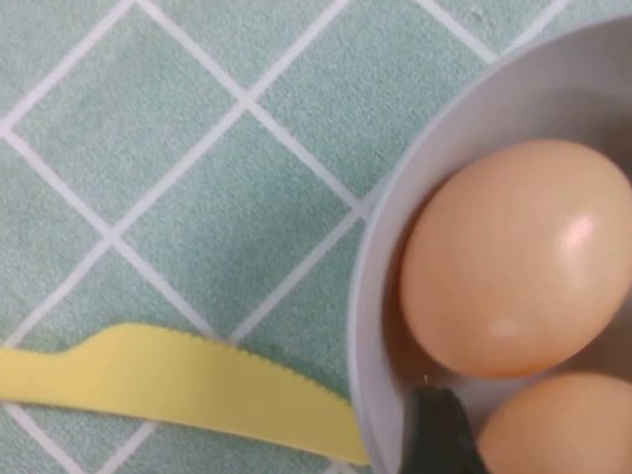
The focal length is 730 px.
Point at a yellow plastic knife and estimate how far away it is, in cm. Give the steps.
Position in the image: (134, 369)
Edges: (146, 419), (161, 328)
Apparent size = √((161 − 146)² + (419 − 328)²) = 92 px
Actual size ≈ 2.3 cm
Depth = focal length × actual size / apparent size = 730 × 2.3 / 92 = 18.2 cm
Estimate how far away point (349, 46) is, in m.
0.189
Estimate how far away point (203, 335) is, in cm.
18.7
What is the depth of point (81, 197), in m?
0.196
